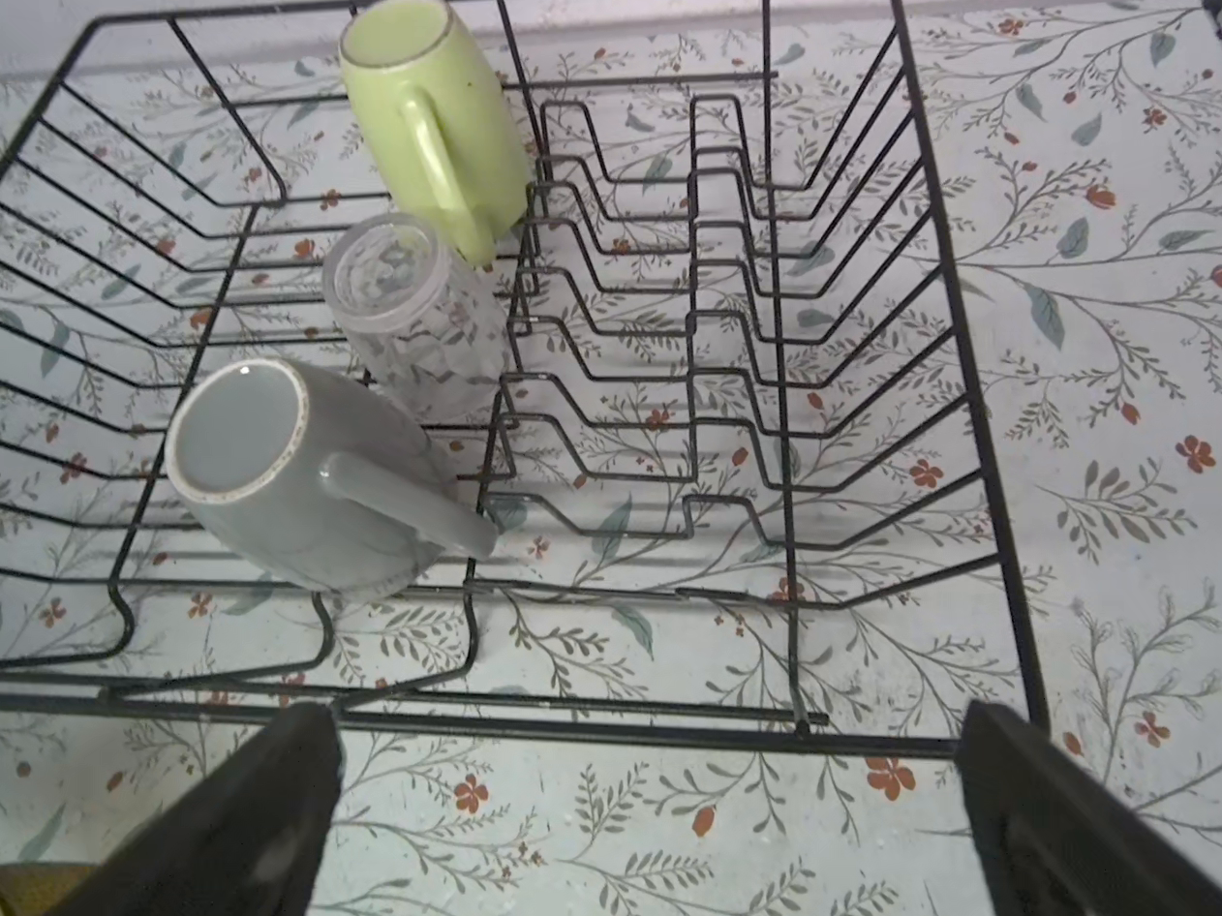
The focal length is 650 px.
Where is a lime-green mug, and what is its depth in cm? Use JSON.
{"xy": [422, 85], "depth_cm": 31.1}
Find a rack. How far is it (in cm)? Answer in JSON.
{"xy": [726, 465], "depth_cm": 34.1}
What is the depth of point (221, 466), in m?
0.227
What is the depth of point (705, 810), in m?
0.276
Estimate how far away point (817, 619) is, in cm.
30.4
